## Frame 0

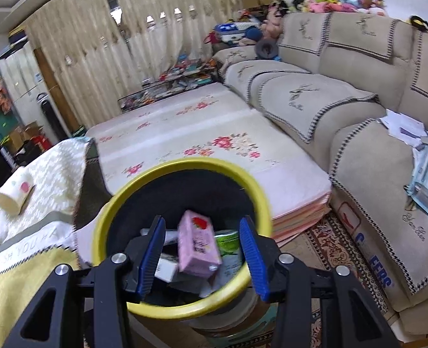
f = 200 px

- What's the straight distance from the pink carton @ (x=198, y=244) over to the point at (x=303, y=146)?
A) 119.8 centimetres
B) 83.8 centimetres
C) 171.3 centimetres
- B)
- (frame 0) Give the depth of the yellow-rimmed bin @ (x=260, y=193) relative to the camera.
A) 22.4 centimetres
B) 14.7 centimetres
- A)
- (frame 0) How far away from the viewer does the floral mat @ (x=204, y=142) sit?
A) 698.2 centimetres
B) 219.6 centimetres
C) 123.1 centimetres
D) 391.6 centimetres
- C)
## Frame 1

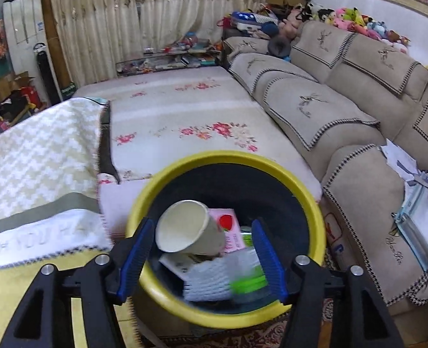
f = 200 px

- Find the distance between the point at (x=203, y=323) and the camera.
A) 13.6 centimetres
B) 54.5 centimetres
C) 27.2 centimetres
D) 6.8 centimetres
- A)
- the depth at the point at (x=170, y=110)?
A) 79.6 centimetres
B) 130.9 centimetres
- B)
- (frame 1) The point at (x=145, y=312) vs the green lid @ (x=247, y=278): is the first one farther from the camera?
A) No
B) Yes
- B)
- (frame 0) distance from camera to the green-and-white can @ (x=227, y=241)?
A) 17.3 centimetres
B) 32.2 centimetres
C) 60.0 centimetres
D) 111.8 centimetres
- B)
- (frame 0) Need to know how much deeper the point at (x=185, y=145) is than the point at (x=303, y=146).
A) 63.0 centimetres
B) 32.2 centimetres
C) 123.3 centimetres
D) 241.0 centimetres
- B)
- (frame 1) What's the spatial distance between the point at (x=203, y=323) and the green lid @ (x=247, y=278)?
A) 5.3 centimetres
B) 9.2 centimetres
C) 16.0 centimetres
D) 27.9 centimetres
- B)
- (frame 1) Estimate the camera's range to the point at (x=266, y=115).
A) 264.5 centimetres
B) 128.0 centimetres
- B)
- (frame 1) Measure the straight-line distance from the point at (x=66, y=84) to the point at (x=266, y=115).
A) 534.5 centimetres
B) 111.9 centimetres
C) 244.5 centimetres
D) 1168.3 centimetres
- C)
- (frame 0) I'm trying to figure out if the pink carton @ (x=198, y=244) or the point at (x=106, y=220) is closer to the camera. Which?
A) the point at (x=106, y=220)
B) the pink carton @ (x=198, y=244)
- A)
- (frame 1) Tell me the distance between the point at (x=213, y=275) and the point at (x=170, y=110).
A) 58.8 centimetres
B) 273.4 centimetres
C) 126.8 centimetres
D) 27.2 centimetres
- C)
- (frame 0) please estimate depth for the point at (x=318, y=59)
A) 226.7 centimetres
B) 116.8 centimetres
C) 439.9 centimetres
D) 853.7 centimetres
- B)
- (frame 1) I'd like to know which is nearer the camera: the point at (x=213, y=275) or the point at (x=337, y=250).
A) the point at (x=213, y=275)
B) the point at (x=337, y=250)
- A)
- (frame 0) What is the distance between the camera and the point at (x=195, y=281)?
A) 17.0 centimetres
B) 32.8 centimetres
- B)
